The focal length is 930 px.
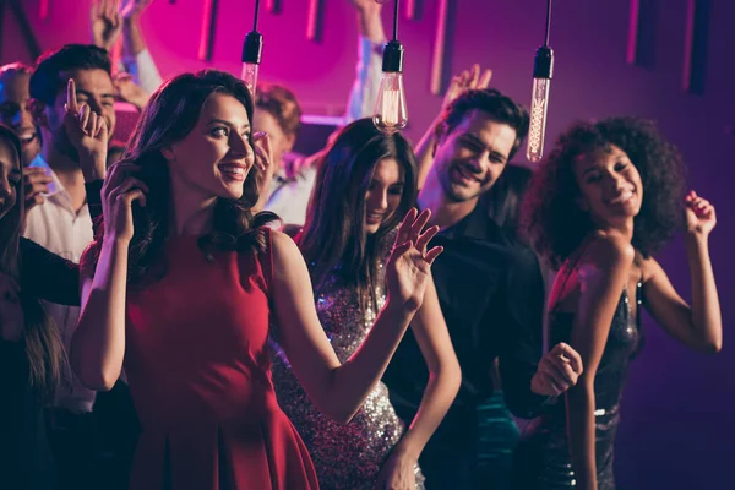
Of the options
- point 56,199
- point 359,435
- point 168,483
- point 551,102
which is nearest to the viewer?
point 168,483

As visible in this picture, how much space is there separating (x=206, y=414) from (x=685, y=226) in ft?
6.62

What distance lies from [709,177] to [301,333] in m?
2.94

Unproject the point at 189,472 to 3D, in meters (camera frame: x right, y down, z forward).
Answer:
(-0.35, 0.44, 1.82)

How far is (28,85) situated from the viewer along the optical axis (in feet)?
10.6

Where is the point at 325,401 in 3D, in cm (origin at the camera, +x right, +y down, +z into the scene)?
(-8, 31, 185)

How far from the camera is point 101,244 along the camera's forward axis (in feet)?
6.57

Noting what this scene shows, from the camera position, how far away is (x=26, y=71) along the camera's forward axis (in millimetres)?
3318

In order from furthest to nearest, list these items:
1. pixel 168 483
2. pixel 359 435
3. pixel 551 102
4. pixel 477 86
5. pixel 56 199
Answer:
pixel 551 102 → pixel 477 86 → pixel 56 199 → pixel 359 435 → pixel 168 483

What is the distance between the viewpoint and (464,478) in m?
2.68

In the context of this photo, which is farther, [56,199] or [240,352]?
[56,199]

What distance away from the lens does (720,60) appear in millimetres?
4238

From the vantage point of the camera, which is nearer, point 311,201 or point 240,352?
point 240,352

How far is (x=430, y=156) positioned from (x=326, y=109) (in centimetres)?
161

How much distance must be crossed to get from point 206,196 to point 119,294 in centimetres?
30

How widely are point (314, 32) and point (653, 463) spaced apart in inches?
109

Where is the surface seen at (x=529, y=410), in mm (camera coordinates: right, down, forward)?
(477, 487, 2740)

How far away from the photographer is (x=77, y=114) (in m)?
2.51

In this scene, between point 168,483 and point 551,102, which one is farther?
point 551,102

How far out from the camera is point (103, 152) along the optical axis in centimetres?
250

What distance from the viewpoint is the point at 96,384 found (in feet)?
5.91

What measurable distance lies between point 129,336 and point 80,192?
4.18ft

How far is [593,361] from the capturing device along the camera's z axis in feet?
8.80
